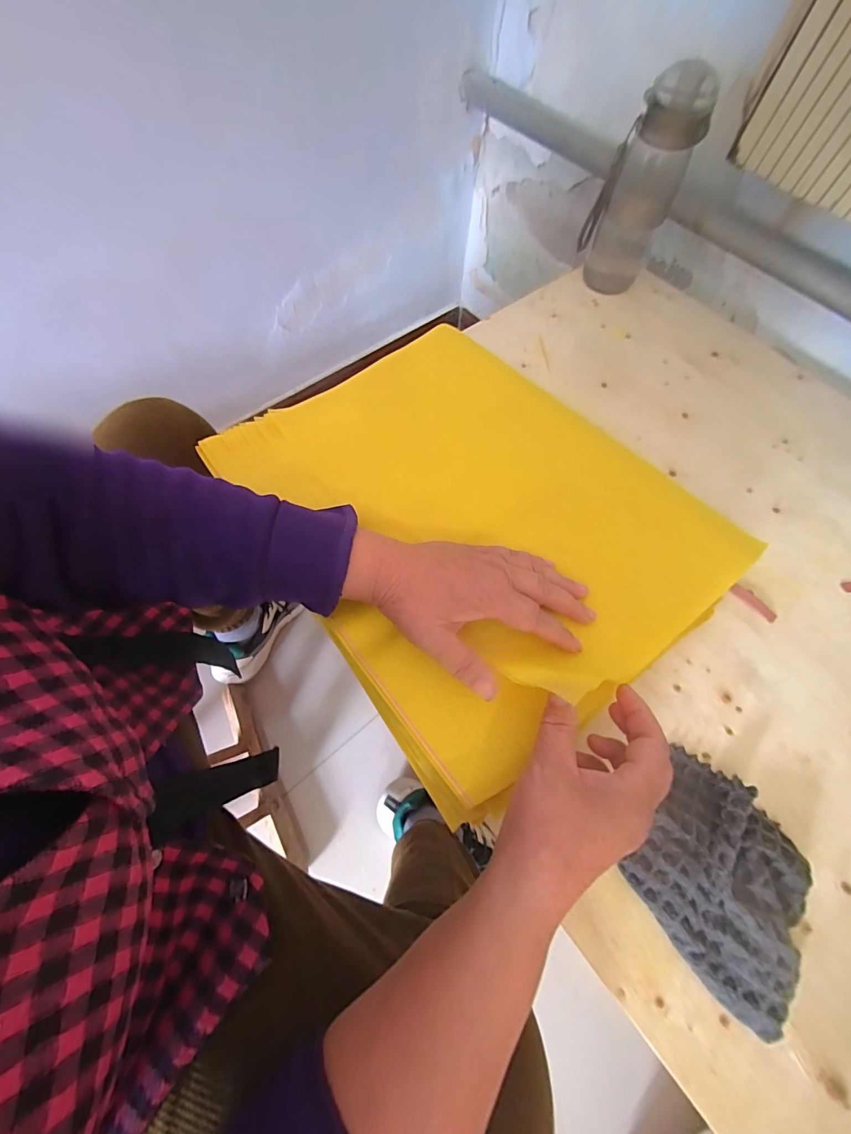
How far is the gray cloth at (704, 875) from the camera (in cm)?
27.7
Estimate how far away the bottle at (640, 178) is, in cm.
47.9
